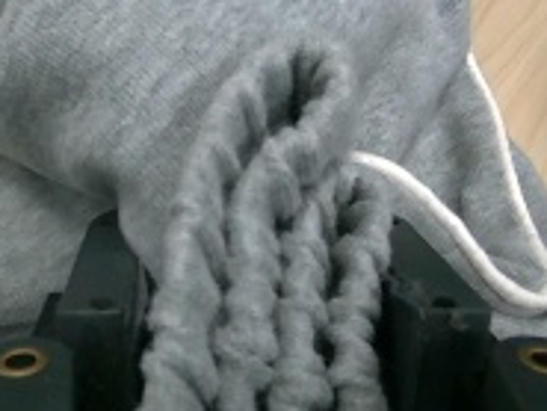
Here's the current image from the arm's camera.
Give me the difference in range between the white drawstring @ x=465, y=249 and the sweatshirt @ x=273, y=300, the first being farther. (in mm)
25 mm.
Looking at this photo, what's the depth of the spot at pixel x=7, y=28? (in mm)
86 mm.
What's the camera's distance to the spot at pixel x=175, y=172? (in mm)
86 mm.
